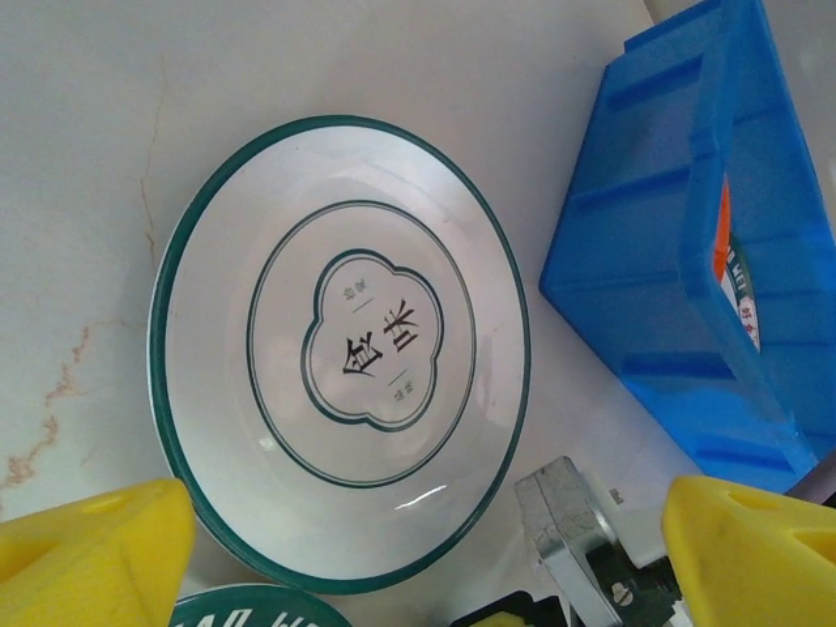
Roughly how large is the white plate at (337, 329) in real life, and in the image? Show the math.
Real span ≈ 17.0 cm
Edges: (339, 116), (339, 592)
Span in pixels = 592 − 116 = 476 px
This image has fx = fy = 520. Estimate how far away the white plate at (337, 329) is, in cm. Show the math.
Depth = focal length × real span ÷ span in pixels = 520 × 17.0 ÷ 476 = 18.6 cm
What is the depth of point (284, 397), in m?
0.181
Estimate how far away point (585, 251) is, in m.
0.290
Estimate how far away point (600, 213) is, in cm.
29.7
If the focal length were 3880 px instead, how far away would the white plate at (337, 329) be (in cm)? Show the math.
Depth = focal length × real span ÷ span in pixels = 3880 × 17.0 ÷ 476 = 138.6 cm
